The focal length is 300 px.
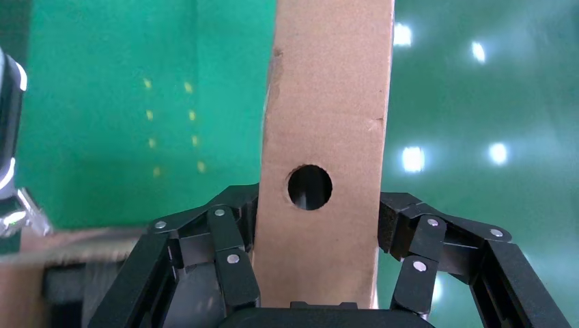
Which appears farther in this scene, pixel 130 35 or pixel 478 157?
pixel 478 157

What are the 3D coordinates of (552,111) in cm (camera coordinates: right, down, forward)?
(76.3, -16.4, 86.1)

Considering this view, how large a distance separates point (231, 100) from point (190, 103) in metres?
0.08

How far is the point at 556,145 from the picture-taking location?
2.798 feet

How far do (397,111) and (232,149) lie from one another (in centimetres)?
40.8

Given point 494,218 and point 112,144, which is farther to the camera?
point 494,218

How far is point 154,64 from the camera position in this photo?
55.1cm

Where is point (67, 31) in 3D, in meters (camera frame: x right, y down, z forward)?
(-0.393, -0.239, 0.516)

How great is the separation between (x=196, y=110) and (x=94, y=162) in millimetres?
194

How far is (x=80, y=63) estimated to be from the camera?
0.52 m

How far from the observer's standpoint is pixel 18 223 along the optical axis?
458mm

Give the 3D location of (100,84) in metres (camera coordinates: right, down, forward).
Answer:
(-0.336, -0.146, 0.521)

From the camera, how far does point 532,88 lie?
850 millimetres

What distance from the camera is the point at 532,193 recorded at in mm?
819

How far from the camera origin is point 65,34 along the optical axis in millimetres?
515

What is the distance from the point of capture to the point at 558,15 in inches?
36.11

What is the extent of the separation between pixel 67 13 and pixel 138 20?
4.46 inches

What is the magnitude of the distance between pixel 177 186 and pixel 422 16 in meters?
0.74

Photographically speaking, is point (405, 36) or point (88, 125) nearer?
point (88, 125)

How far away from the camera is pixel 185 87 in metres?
0.56

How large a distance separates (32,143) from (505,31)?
1155mm
